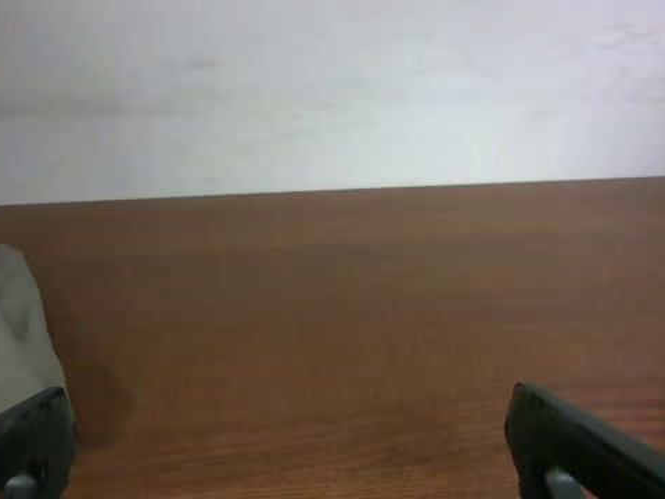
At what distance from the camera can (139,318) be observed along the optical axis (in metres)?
0.379

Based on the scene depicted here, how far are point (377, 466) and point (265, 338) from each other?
0.138 metres

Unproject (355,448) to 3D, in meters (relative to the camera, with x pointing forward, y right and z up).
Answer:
(0.282, 0.014, -0.124)

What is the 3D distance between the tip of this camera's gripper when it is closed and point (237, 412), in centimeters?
22.7

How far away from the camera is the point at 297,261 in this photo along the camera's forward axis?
0.472m

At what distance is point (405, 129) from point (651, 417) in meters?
0.421

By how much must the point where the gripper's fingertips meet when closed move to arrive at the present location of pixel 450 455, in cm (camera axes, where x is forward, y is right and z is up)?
(18.8, 8.1, -9.3)

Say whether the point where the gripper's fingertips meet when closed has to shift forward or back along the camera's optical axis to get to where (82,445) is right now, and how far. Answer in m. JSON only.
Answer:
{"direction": "forward", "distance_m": 0.175}

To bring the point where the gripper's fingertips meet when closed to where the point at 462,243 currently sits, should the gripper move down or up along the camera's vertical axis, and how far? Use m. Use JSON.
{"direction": "up", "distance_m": 0.041}

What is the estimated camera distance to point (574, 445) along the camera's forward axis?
0.253 feet

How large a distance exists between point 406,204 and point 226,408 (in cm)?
38.5

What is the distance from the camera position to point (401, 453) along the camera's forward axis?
28.1cm

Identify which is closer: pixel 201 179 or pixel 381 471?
pixel 381 471

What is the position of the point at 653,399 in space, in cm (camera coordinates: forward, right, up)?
(33.1, 22.3, -10.5)

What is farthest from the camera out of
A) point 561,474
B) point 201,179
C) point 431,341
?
point 201,179

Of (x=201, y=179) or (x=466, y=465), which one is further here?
(x=201, y=179)

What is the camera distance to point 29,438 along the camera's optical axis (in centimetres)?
7.5

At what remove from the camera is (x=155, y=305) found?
39.6cm

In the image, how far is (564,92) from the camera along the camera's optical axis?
63.2 cm

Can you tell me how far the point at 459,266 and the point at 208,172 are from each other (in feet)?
1.117

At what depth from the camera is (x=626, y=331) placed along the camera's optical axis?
0.396 m

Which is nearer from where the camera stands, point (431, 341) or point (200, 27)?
point (431, 341)

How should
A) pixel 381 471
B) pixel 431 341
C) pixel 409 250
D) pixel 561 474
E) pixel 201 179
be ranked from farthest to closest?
pixel 201 179 > pixel 409 250 > pixel 431 341 > pixel 381 471 > pixel 561 474

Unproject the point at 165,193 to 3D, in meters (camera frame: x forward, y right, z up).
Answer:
(0.594, -0.227, 0.076)

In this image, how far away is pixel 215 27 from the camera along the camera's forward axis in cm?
51.4

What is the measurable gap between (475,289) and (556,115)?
34.7 centimetres

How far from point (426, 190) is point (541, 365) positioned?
0.340 m
